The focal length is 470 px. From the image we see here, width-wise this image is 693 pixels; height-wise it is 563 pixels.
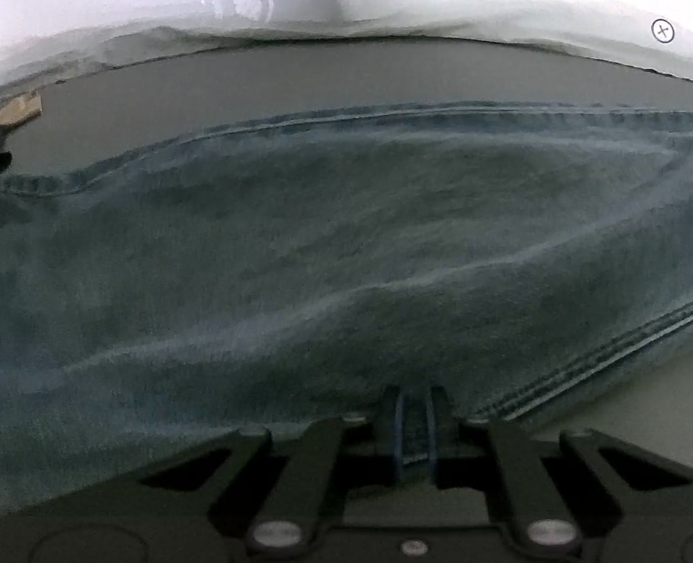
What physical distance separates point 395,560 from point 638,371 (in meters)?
0.190

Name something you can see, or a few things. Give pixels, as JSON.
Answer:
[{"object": "jeans", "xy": [345, 238]}, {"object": "small beige scrap", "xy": [20, 108]}]

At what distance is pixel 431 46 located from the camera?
17.30 inches

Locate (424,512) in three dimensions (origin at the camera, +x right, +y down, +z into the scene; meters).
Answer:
(0.026, 0.083, 0.150)

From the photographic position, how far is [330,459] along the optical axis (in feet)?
0.259

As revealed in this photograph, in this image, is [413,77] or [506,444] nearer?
[506,444]

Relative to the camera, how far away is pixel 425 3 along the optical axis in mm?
385

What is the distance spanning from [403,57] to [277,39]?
141 millimetres

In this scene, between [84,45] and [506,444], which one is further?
[84,45]

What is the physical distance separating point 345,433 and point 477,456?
0.092ft

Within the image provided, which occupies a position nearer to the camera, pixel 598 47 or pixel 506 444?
pixel 506 444

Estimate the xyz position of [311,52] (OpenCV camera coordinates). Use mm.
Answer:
(-44, -239, 447)

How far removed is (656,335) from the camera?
19.2cm

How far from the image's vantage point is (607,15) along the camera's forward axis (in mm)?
350

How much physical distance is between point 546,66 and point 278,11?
0.277m

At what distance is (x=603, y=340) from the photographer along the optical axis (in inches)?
7.64

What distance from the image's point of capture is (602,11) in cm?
34.7

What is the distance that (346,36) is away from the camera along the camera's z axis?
437 millimetres
